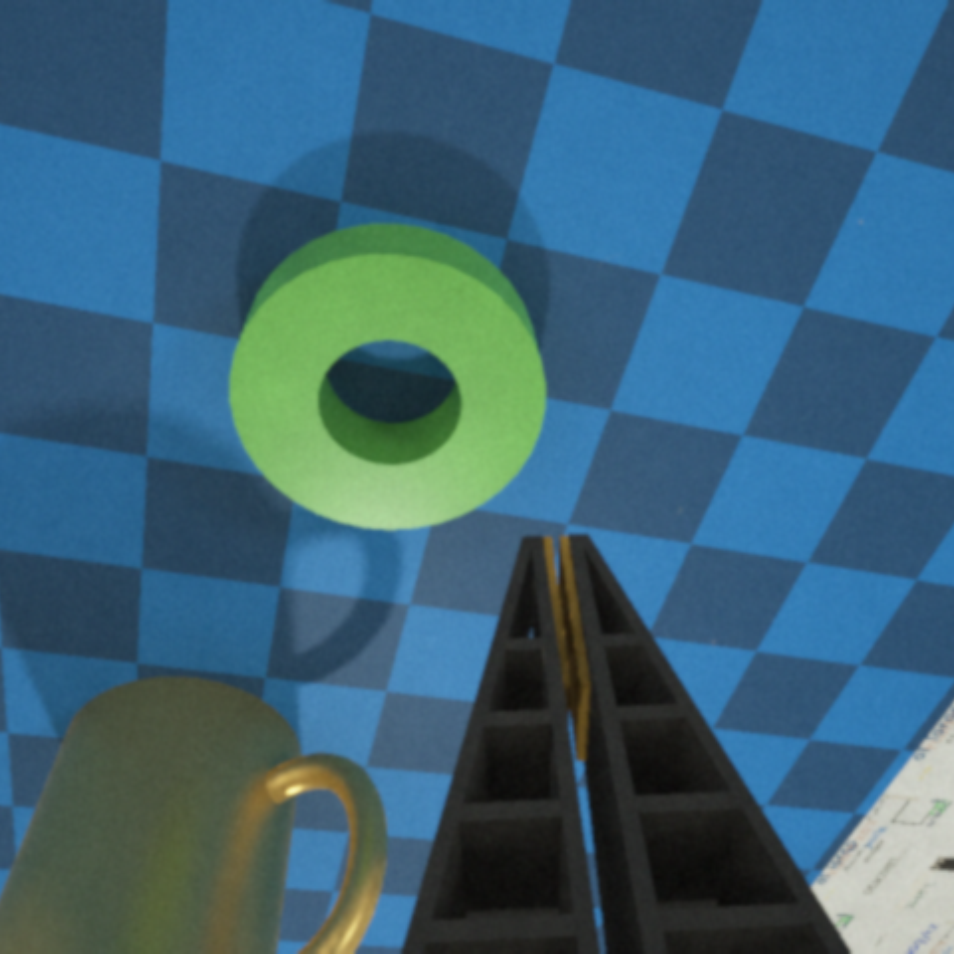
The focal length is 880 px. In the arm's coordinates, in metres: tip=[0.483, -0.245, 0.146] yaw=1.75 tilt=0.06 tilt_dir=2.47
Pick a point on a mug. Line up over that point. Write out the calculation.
Mug: pixel (179, 831)
Going straight down, the gripper lands at: (511, 357)
Offset right in the image ≈ -0.090 m
Offset up in the image ≈ -0.113 m
Image right, in the arm's axes = (cos(yaw), sin(yaw)) = (cos(1.75), sin(1.75)) = (-0.178, 0.984)
Image up, in the arm's axes = (-sin(yaw), cos(yaw)) = (-0.984, -0.178)
Move = offset right * image right + offset up * image up = -0.090 * (-0.178, 0.984) + (-0.113) * (-0.984, -0.178) = (0.127, -0.068) m
Target = tip + move = (0.483, -0.245) + (0.127, -0.068) = (0.610, -0.313) m
Distance to move = sqrt(0.127^2 + (-0.068)^2) = 0.144 m
Lined up before moving (within 0.02 m)? 0.144 >= 0.02, so no
